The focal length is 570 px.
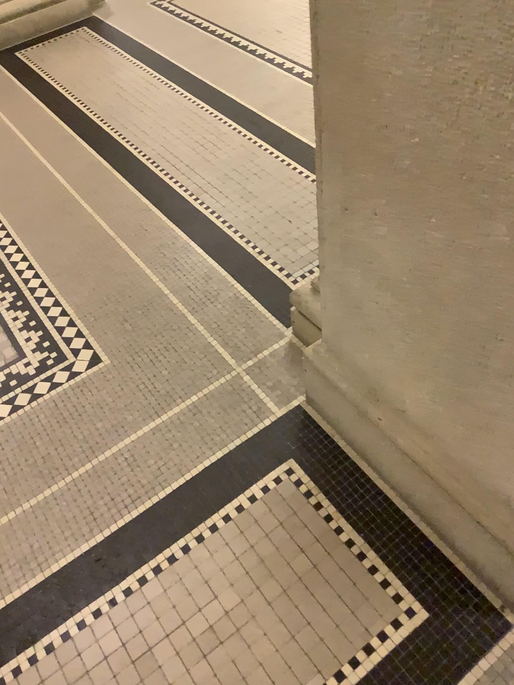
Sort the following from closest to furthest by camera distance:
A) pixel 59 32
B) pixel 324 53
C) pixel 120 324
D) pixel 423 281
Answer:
pixel 324 53
pixel 423 281
pixel 120 324
pixel 59 32

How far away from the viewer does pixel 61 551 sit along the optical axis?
1392mm

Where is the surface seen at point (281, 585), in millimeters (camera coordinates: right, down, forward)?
(57, 568, 1287)

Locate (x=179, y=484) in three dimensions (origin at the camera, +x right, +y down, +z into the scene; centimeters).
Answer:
(-20, 39, 149)

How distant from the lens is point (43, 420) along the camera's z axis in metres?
1.66

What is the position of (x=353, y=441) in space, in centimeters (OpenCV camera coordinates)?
(25, 27, 144)

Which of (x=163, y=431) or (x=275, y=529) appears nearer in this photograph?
(x=275, y=529)

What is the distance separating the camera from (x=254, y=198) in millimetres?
2260

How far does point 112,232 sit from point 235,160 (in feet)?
2.10

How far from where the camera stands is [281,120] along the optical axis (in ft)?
8.62

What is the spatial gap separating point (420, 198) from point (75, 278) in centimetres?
152

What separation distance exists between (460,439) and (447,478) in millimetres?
137

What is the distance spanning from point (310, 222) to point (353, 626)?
1.36m

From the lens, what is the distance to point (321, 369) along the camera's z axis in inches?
55.8

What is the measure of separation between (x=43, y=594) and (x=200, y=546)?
0.39m

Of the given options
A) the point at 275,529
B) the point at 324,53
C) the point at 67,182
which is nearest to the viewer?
the point at 324,53

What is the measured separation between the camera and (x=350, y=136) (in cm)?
89

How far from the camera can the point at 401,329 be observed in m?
1.06

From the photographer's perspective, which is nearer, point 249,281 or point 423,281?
point 423,281

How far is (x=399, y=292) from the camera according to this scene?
3.29 ft

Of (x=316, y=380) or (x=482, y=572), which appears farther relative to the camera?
(x=316, y=380)

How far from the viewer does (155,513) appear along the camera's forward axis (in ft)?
4.72

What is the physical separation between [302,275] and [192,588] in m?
1.04
